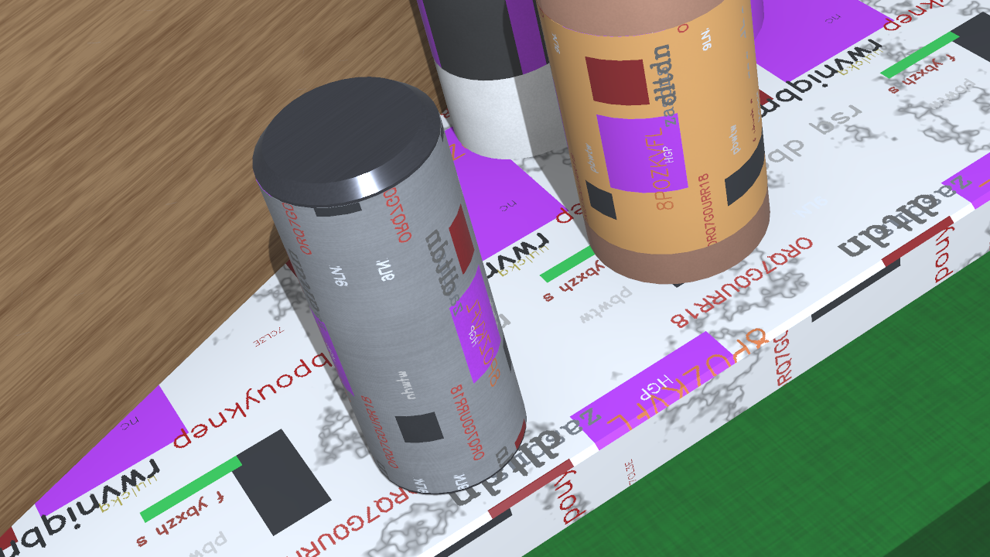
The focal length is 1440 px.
**The can @ (394, 279) to the surface at (123, 104), how far, in cm? Tell me briefly.**
Estimated: 13.7 cm.

**The surface at (343, 550) and the surface at (132, 365): distance, in cm? Tell me briefly.**
Around 11.4 cm, point to point.

**How far off is the can @ (394, 279) from whoever took this picture, in cm? Answer in a sentence.**
It's 39.4 cm away.

**What depth would a depth sensor at the camera report for the surface at (500, 530), in cm? Tell me briefly.**
Roughly 46.1 cm.

